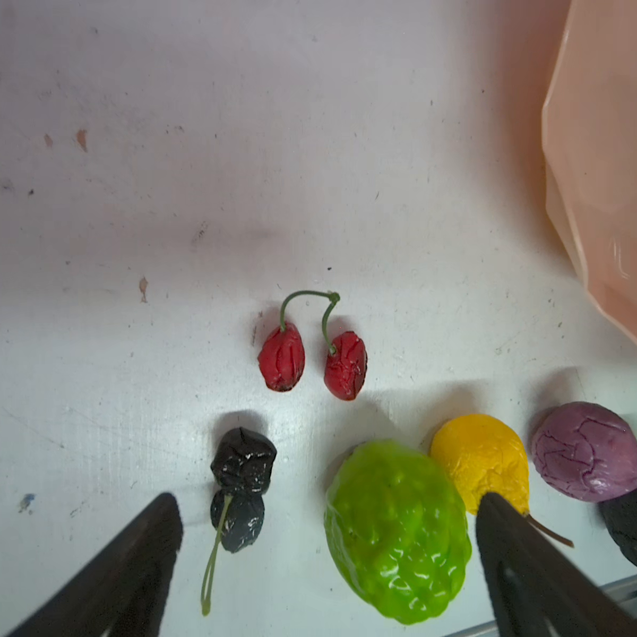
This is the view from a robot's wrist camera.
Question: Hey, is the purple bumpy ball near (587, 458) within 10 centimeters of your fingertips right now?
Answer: No

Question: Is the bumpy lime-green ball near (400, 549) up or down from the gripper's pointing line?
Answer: Down

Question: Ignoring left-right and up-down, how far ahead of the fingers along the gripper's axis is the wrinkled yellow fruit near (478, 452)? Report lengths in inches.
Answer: 3.3 inches

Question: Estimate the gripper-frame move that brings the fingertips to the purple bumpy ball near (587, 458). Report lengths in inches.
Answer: Right: 6.5 inches, down: 3.4 inches, forward: 3.8 inches

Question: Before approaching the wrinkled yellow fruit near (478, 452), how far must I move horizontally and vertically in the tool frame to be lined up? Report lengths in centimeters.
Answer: Right: 8.8 centimeters, down: 6.7 centimeters

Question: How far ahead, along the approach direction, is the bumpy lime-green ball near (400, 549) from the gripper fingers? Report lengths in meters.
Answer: 0.036 meters

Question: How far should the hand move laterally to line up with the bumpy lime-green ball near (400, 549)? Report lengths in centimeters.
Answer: Right: 3.5 centimeters

